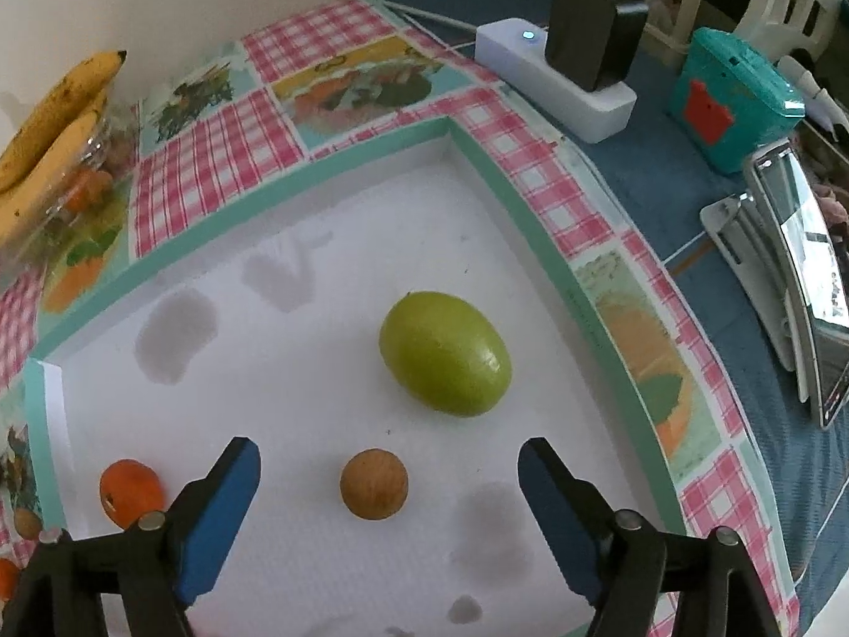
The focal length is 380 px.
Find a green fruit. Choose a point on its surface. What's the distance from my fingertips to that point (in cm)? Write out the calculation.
Where the fingertips would meet: pixel (389, 445), depth ≈ 12.9 cm
Green fruit: pixel (442, 349), depth ≈ 12.6 cm
Forward = object depth − fingertip depth = 12.6 − 12.9 = -0.3 cm
Right of the fingertips ≈ 1.7 cm
Down from the fingertips ≈ -3.4 cm
Straight-line distance = √(forward² + right² + down²) = √((-0.3)² + 1.7² + (-3.4)²) = 3.8 cm
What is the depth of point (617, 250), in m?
0.166
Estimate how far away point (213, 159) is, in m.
0.218
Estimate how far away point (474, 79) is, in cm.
20.2
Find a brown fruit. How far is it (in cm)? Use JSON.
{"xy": [372, 479], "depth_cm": 13.1}
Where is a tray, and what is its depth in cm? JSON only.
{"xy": [247, 326], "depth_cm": 17.8}
